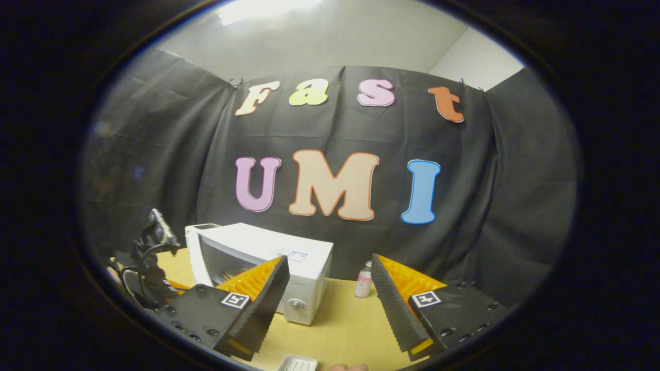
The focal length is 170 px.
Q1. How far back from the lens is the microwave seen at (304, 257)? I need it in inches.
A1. roughly 16.1 inches

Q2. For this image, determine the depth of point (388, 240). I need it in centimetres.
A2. roughly 64.9 centimetres

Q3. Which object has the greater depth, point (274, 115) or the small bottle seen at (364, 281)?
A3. point (274, 115)

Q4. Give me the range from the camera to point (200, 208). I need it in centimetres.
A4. roughly 76.3 centimetres

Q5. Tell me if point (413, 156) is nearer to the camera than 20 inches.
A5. no

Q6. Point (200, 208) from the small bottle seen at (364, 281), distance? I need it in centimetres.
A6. roughly 98.0 centimetres

